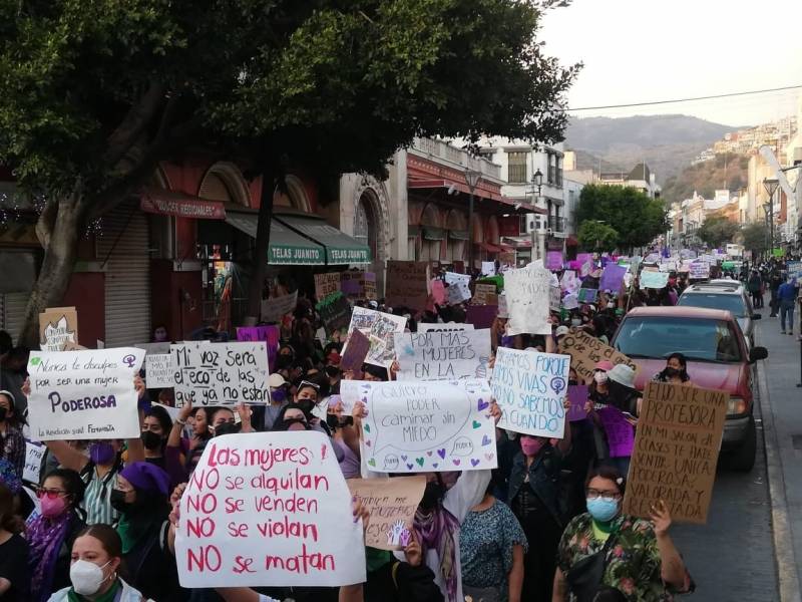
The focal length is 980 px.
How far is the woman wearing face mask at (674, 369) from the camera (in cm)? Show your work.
Opposite edges: (653, 379), (690, 379)
Physical size ≈ 32.6 cm
Size in pixels = 690 − 653 = 37 px
Depth = focal length × physical size / size in pixels = 980 × 32.6 / 37 = 863.5 cm
